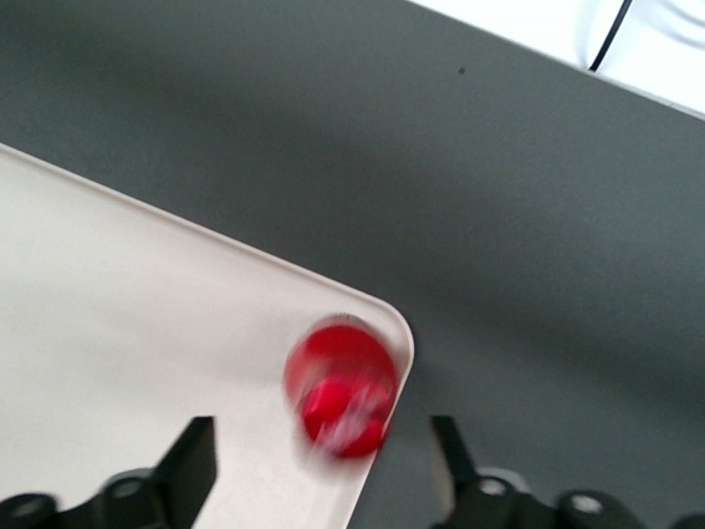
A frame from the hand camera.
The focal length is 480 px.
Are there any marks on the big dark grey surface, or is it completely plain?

It's mostly plain, with one small dark speck towards the top.

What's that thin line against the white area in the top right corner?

A thin black cable

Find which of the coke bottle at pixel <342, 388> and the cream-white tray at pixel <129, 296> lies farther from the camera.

the cream-white tray

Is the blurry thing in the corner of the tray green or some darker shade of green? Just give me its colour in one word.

Red

